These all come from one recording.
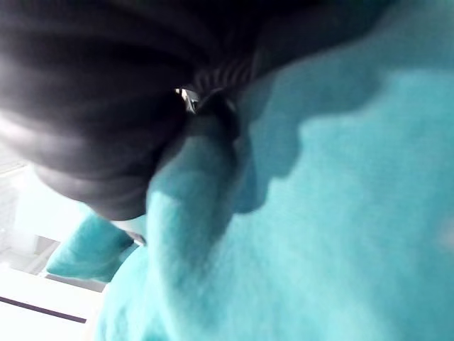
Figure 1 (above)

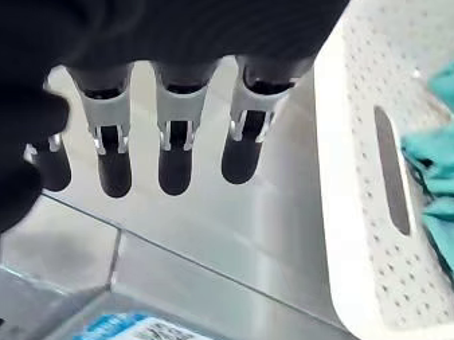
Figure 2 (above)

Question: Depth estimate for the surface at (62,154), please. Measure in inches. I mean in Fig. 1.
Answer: 2.3 inches

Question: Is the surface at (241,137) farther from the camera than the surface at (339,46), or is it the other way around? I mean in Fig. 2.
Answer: The surface at (339,46)

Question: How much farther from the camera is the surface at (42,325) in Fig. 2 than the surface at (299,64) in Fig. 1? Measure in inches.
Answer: 5.5 inches

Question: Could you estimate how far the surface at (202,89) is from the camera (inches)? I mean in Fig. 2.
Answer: 5.6 inches

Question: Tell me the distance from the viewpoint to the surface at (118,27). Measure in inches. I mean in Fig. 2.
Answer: 2.7 inches

